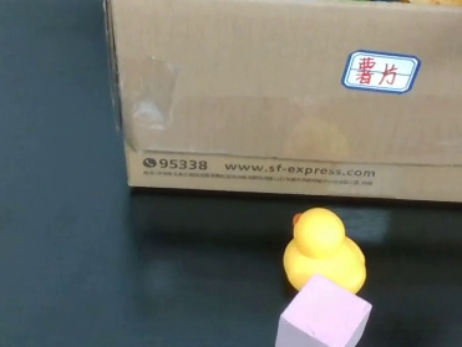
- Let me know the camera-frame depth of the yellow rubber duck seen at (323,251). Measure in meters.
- Approximately 0.435m.
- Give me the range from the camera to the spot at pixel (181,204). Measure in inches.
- 19.5in.
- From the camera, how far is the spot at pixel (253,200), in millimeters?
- It's about 501mm away.
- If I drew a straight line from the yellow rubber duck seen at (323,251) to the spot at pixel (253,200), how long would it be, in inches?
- Roughly 3.2in.
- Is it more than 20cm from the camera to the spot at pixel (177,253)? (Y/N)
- Y
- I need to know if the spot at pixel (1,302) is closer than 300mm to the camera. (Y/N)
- N
